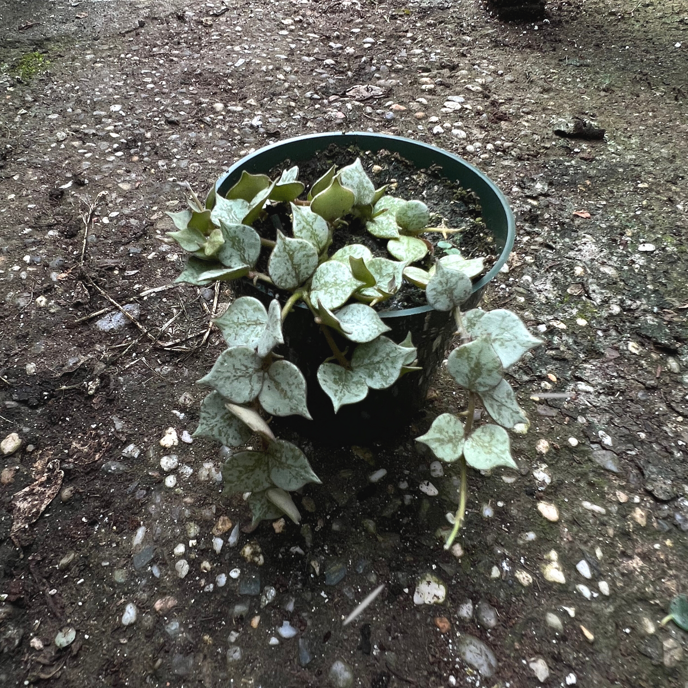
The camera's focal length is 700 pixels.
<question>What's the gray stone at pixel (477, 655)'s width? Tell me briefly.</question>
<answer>Best guess: 1.3 centimetres.</answer>
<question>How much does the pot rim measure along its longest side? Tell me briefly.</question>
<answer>Somewhere around 14.7 centimetres.</answer>
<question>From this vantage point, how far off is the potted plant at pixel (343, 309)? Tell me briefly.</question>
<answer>Approximately 30.4 centimetres.</answer>
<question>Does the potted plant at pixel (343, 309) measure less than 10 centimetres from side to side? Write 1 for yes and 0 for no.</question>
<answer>0</answer>
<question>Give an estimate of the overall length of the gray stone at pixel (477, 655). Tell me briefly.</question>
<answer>2.4 centimetres end to end.</answer>
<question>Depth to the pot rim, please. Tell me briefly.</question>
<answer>The depth is 41.2 centimetres.</answer>
